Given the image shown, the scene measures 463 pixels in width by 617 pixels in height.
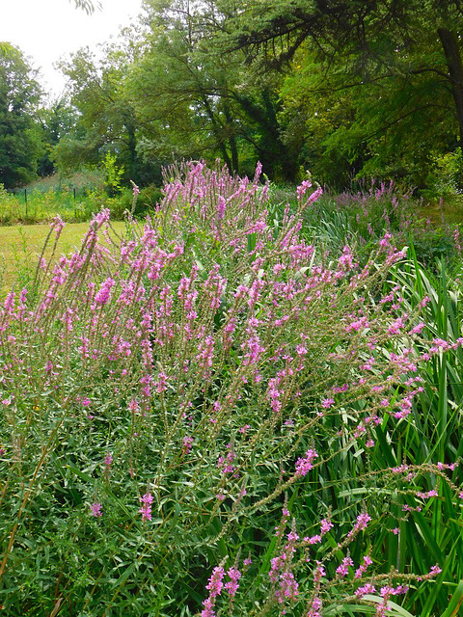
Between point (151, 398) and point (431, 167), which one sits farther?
point (431, 167)

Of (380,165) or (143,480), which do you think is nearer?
(143,480)

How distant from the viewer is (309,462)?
1.50m

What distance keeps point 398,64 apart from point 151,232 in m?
8.60

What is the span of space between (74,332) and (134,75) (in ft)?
84.4

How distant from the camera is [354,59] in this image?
9.06 m

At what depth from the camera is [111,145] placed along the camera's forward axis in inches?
1106

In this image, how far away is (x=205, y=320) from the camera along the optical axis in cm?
210

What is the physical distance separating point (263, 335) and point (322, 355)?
333mm

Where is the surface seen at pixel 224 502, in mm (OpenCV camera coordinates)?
(-33, 882, 2008)

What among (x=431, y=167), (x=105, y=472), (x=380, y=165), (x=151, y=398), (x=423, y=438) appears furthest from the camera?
(x=431, y=167)

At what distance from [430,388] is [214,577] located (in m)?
1.85

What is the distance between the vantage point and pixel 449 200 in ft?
40.2

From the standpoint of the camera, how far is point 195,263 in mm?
3033

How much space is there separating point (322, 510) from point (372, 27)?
9285 mm

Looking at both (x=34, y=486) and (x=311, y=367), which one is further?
(x=311, y=367)

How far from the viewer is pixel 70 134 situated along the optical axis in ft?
151

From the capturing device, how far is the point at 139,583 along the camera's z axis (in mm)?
1515

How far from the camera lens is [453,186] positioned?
47.6ft

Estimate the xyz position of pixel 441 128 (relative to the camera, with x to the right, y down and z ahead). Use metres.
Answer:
(5.17, -4.44, 10.91)

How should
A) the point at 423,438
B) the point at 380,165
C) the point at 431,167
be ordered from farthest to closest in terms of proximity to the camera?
the point at 431,167, the point at 380,165, the point at 423,438

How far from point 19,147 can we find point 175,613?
48579 millimetres

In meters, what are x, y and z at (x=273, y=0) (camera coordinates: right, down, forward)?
(0.73, -5.36, 7.70)
